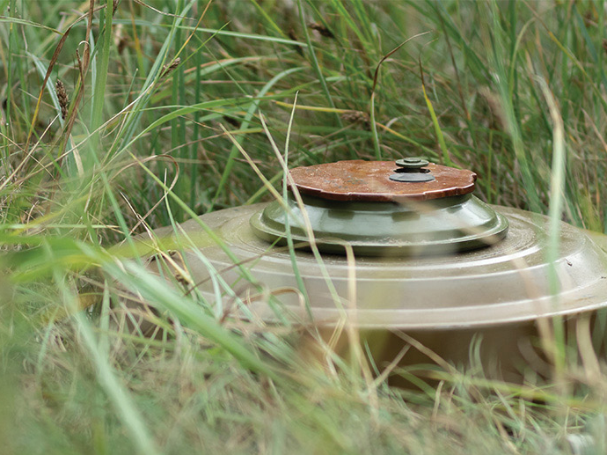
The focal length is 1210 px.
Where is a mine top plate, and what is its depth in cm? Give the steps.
Location: (381, 181)
Endpoints: (291, 178), (474, 183)
Span in pixels = √((474 - 291)² + (183 - 178)²) = 183 px
True span ≈ 10.6 cm
Depth = focal length · true span / span in pixels = 1210 · 10.6 / 183 = 70.1 cm
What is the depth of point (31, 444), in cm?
50.3
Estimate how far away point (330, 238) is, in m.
0.667
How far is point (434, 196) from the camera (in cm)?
68.1
